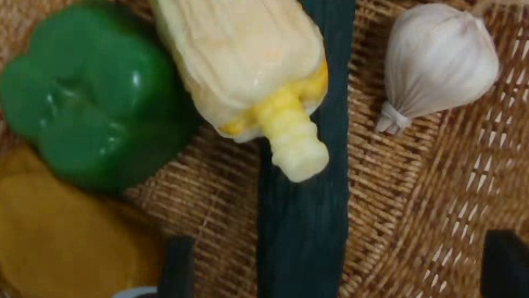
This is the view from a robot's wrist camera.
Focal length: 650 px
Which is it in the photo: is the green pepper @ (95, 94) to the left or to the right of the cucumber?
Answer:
left
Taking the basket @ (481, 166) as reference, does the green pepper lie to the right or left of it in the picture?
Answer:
left
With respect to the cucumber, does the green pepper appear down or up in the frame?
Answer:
up
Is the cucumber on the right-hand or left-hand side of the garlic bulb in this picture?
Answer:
left
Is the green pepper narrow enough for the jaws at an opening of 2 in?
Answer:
no
